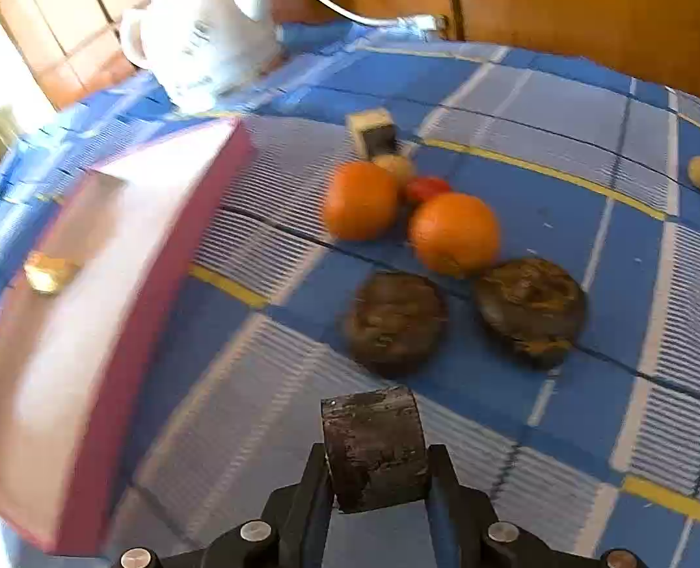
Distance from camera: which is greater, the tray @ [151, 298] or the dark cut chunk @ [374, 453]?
The tray
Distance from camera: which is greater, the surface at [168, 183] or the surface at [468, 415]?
The surface at [168, 183]
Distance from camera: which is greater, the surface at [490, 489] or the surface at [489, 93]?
The surface at [489, 93]
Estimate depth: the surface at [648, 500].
About 4.0 in
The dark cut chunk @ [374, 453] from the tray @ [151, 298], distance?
About 6.0 in
